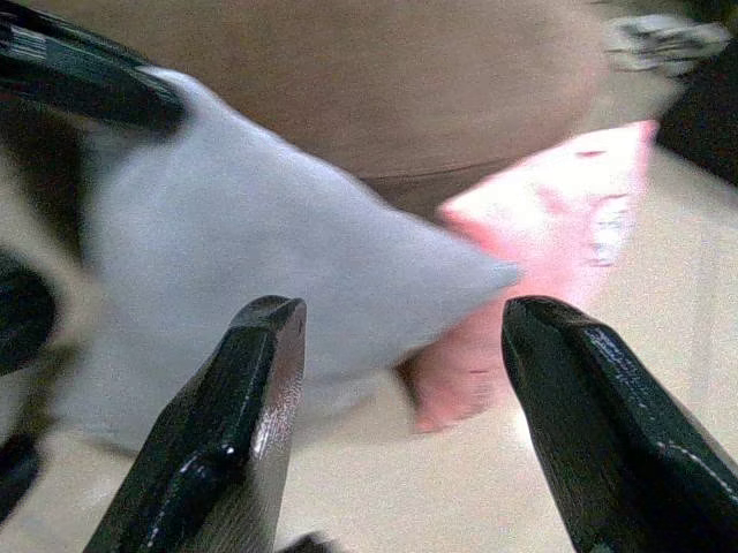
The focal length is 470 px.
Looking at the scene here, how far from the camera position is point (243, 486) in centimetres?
6.2

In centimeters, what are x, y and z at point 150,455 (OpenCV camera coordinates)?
(-2.8, 2.4, 6.1)

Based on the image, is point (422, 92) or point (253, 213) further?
point (422, 92)

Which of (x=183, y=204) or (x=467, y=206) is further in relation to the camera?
(x=467, y=206)

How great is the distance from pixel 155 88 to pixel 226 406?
0.183 meters

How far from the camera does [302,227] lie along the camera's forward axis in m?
0.266

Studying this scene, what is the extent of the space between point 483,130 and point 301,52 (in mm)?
176

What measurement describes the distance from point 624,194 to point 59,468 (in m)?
0.661

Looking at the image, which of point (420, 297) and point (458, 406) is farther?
point (458, 406)

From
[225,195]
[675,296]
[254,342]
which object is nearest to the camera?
[254,342]

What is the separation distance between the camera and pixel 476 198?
1.271ft

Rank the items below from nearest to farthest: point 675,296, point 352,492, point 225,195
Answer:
point 225,195
point 352,492
point 675,296

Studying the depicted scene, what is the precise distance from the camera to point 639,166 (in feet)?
1.545

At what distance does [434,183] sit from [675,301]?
0.664 m

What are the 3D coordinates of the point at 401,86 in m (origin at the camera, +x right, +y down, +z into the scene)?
(0.028, -0.159, 0.398)

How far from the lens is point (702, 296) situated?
0.870 meters

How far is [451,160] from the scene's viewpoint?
0.425 meters

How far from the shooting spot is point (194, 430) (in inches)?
2.42

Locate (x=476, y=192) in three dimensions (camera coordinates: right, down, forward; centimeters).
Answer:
(9.1, -6.7, 39.3)

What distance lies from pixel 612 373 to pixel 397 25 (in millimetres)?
423

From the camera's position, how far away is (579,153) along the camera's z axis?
44.2 cm

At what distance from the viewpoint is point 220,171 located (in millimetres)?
236

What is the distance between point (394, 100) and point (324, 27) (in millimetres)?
87
